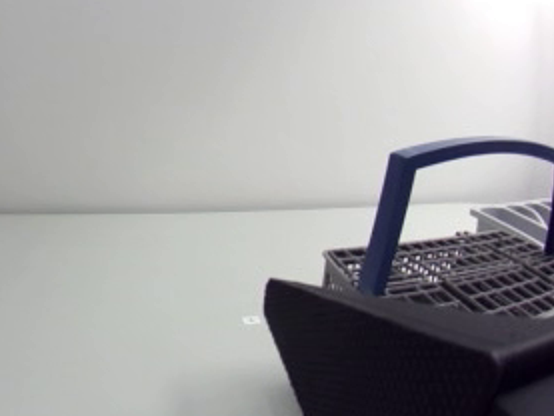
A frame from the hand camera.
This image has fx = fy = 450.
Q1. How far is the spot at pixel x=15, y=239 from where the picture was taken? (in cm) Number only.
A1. 59.0

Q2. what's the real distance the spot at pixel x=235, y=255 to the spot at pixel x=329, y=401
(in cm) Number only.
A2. 55.2

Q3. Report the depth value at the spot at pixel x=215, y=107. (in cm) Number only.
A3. 77.2

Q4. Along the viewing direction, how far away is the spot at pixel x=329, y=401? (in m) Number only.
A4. 0.085

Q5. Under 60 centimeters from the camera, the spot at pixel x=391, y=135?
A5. No

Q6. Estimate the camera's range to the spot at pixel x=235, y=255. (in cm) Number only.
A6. 63.2

